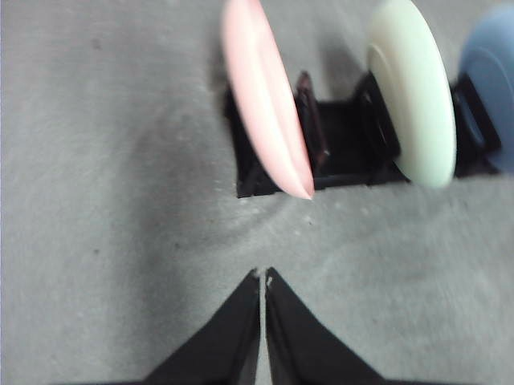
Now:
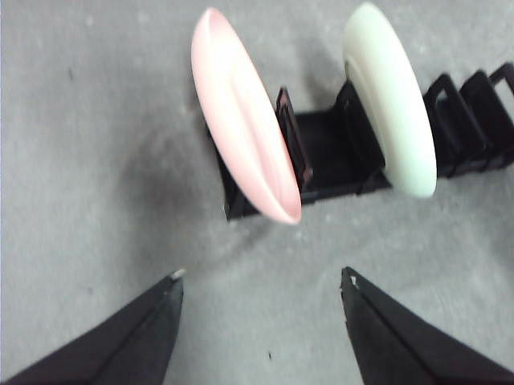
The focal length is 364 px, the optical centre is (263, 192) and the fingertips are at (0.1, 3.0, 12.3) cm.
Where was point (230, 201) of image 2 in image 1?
[242, 179]
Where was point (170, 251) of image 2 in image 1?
[179, 221]
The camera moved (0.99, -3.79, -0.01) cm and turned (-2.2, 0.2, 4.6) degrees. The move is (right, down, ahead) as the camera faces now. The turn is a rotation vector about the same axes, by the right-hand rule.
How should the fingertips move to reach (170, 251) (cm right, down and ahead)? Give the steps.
In image 1: (179, 221)
Lens distortion: small
Without the rotation = (179, 221) rotated by (2.2, -0.2, -4.6) degrees = (180, 214)
Parallax in y = 214 - 251 = -37 px
Pixels from centre = 214 - 192 = 22 px
Depth = (focal length * move down - pixels from centre * move ahead) / parallax = (364 * (-3.79) - 22 * (-0.01)) / (-37) = (-1379.56 - (-0.22)) / (-37) = -1379.34 / (-37) = 37.3 cm
Right of the camera = (x - centre x) * depth / focal length = (170 - 263) * 37.3 / 364 = -9.5 cm
Down from the camera = (y - centre y) * depth / focal length = (251 - 192) * 37.3 / 364 = 6.0 cm
Offset = (right, down, depth) - fingertips = (-9.5, 6.0, 37.3) - (0.1, 3.0, 12.3) = (-9.6, 3.0, 25.0) cm
If I closed now, would that point be between the fingertips? no
